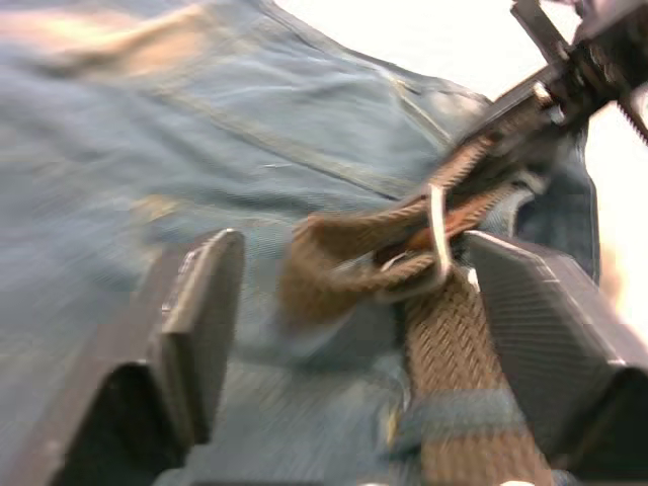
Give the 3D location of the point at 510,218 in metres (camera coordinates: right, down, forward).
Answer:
(0.093, -0.010, 0.197)

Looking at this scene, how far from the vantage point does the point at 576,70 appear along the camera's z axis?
186 millimetres

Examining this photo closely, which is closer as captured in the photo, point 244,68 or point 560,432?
point 560,432

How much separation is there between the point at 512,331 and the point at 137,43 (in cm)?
35.1

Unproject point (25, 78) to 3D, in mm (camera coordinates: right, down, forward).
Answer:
(-188, -102, 257)

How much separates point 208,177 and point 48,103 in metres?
0.114

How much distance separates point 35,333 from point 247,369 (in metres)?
0.082

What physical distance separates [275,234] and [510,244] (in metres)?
0.124

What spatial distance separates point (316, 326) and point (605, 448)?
0.107 metres

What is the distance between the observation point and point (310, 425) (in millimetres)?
138

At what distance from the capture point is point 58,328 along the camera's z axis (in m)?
0.155

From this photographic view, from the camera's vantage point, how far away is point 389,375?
5.83 inches

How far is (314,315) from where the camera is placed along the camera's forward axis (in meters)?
0.155

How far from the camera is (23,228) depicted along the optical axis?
0.183 m

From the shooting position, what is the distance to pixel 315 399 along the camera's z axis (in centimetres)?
14.4

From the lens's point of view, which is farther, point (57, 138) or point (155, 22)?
point (155, 22)

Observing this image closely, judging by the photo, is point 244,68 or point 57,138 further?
point 244,68

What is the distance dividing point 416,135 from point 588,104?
11.7cm

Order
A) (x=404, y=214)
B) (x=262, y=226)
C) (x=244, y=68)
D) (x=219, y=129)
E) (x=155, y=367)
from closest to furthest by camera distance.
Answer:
(x=155, y=367) < (x=404, y=214) < (x=262, y=226) < (x=219, y=129) < (x=244, y=68)

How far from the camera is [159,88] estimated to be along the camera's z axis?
0.285 m

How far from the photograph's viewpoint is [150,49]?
32.0cm

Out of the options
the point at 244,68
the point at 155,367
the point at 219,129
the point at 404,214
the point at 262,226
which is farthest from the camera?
the point at 244,68

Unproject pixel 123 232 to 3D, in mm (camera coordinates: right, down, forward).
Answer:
(-92, -3, 188)
